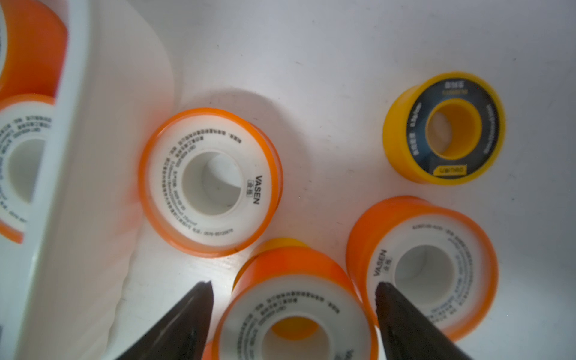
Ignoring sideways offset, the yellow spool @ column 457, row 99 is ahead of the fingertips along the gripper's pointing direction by 0.048 m.
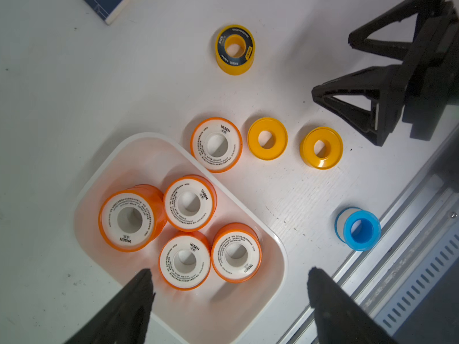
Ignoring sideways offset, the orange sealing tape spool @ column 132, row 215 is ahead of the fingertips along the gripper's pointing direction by 0.134 m.
